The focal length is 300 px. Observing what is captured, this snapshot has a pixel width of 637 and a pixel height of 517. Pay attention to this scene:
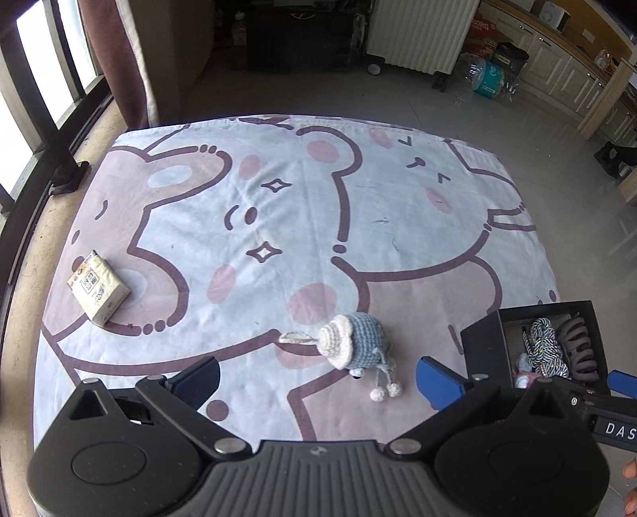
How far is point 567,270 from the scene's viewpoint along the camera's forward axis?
0.61m

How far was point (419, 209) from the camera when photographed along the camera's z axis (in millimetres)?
367

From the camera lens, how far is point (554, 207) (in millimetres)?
711

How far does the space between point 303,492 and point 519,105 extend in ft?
5.72

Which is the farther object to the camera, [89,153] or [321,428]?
[89,153]

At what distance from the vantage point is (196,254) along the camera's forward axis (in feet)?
1.00

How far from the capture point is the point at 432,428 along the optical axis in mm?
66

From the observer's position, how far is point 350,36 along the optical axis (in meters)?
0.71

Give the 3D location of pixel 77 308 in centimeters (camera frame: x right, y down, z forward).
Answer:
(-28.8, 2.1, 26.6)

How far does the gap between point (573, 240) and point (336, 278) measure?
34.01 inches

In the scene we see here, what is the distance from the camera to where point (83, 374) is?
23.7 cm

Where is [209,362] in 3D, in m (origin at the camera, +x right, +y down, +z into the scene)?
(-0.048, 0.031, 0.120)

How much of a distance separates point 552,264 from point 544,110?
1.35 meters

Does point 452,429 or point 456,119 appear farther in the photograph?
point 456,119

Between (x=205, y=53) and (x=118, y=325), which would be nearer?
(x=118, y=325)

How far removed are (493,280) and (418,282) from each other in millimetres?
115

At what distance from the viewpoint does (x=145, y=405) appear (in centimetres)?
7.7

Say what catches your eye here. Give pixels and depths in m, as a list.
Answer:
- blue crocheted doll (354, 345): 0.236 m
- open black box (483, 343): 0.256 m
